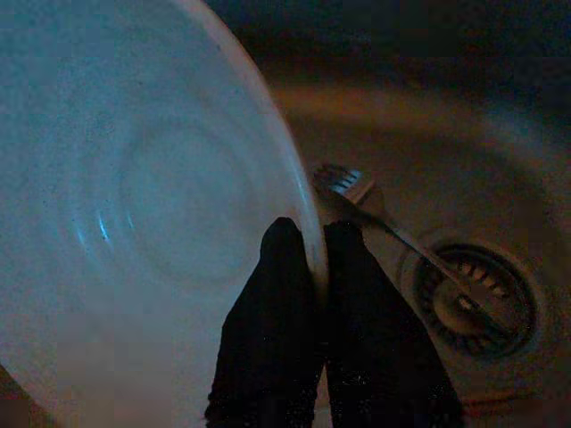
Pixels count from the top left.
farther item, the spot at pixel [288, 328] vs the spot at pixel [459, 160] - the spot at pixel [459, 160]
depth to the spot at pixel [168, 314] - 15.0 cm
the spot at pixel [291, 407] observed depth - 5.4 cm
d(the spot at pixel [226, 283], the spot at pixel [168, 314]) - 3.4 cm
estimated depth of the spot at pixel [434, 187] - 28.4 cm
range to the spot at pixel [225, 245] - 13.1 cm
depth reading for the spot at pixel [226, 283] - 13.5 cm
